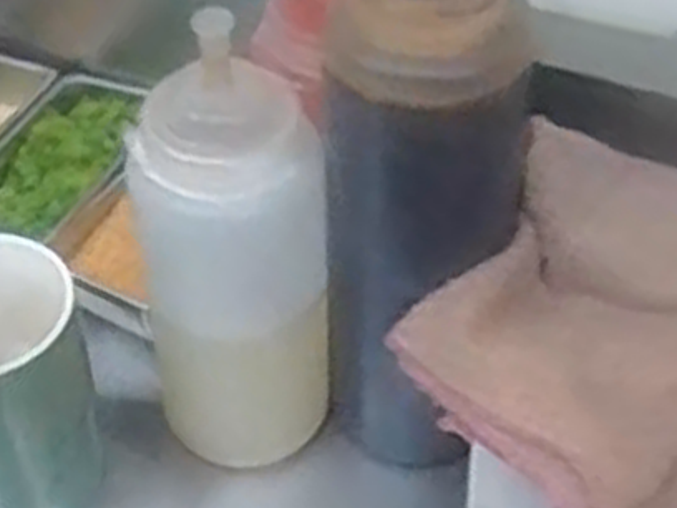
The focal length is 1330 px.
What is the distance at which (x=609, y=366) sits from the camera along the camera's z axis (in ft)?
1.695

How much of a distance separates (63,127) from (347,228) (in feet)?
0.740

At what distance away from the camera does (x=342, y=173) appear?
1.777 ft

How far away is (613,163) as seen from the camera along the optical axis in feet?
1.858

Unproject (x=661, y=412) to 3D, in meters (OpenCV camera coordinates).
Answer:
(0.122, 0.060, 0.513)

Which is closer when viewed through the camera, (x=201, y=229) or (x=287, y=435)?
(x=201, y=229)

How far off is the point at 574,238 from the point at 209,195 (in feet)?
0.492

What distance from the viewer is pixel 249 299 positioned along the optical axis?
1.810 ft

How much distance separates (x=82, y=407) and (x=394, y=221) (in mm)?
169

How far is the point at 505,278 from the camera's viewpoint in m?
0.541

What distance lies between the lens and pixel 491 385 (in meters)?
0.515

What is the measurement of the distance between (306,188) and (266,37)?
93mm

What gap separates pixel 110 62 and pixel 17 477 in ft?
0.839

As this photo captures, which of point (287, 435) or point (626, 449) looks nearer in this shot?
point (626, 449)

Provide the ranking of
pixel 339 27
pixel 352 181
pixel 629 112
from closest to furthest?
pixel 339 27, pixel 352 181, pixel 629 112

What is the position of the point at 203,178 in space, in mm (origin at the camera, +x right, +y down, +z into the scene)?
(-53, -30, 522)

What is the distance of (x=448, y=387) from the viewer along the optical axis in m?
0.527

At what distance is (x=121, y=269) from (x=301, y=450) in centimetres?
12.7

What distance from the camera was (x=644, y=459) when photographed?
503 mm

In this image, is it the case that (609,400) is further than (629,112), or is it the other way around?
(629,112)

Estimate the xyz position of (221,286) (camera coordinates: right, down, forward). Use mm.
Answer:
(-48, 13, 539)

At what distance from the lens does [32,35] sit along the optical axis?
0.763m

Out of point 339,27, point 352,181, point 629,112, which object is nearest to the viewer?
point 339,27
